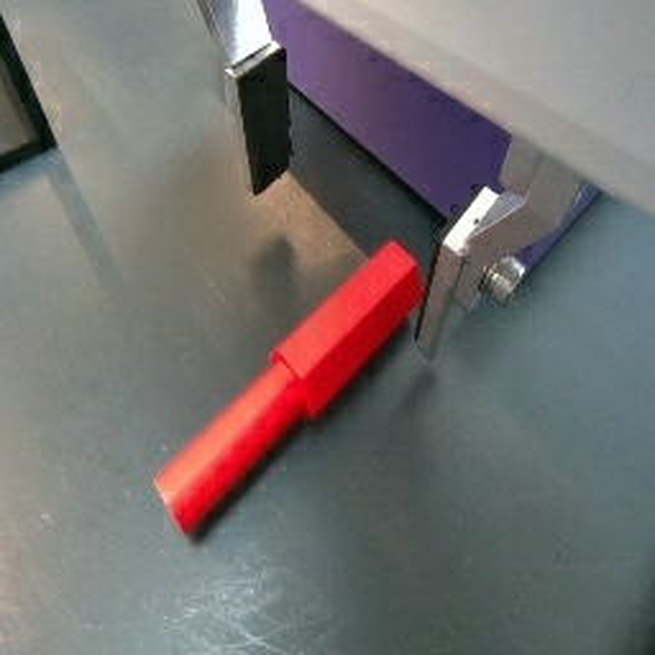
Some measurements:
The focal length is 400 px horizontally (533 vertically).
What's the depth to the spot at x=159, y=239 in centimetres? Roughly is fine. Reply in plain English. Depth: 17 cm.
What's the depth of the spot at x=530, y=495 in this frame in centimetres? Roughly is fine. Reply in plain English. That's 12 cm.
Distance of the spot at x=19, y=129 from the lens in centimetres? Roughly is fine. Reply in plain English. Somewhere near 20 cm.
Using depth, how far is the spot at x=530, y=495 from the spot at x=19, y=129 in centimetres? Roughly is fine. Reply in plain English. I get 26 cm.
